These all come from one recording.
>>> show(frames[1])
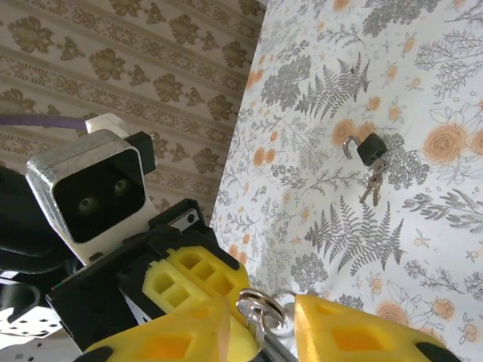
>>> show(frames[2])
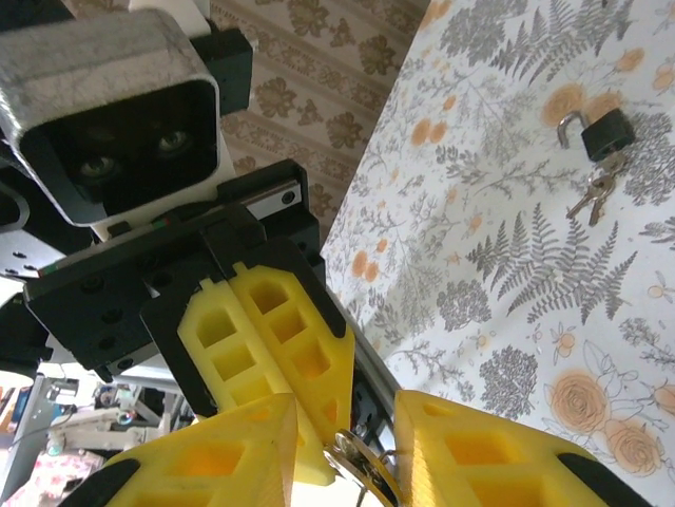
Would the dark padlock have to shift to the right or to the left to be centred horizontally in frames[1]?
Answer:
left
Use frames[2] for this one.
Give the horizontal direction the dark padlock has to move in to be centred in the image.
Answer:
left
